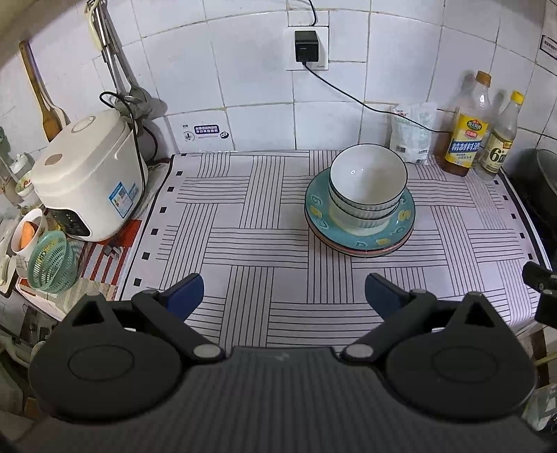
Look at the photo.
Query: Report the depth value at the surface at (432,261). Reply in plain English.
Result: Maybe 40.2 cm.
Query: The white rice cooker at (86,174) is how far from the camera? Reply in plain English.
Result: Approximately 36.5 cm.
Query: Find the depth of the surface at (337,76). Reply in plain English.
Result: 46.1 cm.
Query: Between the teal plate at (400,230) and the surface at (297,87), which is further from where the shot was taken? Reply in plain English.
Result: The more distant is the surface at (297,87).
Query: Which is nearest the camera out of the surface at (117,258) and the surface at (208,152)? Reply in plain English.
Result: I'd say the surface at (117,258).
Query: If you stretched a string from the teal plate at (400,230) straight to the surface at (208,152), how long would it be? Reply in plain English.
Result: That's roughly 47.9 cm.
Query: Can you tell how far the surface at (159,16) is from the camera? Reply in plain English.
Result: The camera is 35.4 cm from the surface at (159,16).
